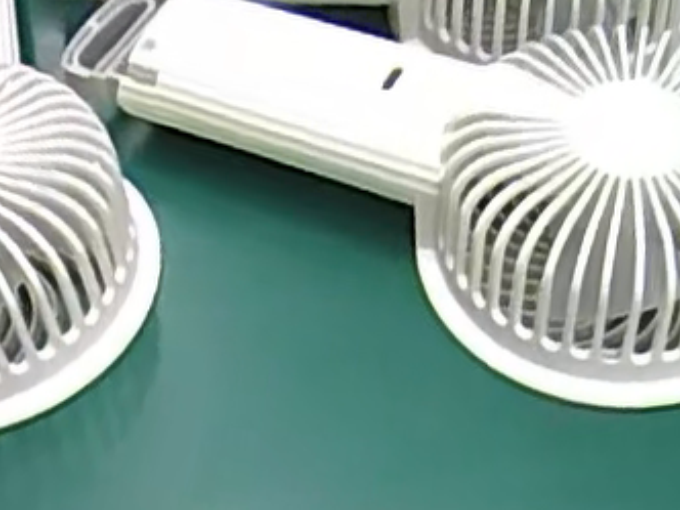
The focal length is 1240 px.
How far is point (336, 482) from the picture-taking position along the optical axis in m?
0.264

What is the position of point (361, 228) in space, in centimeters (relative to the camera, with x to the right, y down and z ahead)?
(0.5, -0.6, 29.5)

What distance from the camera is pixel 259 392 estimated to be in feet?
0.906

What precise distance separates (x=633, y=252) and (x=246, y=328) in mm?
89

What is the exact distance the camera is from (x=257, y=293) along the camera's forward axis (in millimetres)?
292

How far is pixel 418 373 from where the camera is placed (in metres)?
0.275

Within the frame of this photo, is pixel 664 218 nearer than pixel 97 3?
Yes

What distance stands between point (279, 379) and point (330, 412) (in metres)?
0.015

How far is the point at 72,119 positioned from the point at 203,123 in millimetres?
41

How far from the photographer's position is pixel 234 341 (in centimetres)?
28.6

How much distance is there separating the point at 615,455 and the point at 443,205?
67 mm

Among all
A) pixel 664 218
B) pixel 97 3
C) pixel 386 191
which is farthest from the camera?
pixel 97 3

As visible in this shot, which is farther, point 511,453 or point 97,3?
point 97,3

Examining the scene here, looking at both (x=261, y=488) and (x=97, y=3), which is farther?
(x=97, y=3)

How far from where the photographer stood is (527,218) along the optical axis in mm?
265

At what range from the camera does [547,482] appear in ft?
0.859

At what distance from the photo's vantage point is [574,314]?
26.7cm

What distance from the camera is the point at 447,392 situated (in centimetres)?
27.2

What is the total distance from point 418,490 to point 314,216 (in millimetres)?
73

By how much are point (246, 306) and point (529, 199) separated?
72mm

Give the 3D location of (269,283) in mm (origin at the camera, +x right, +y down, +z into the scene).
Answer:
(-17, 7, 293)

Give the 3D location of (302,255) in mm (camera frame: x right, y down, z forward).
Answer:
(-9, 0, 295)

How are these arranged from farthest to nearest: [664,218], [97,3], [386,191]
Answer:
[97,3] > [386,191] > [664,218]
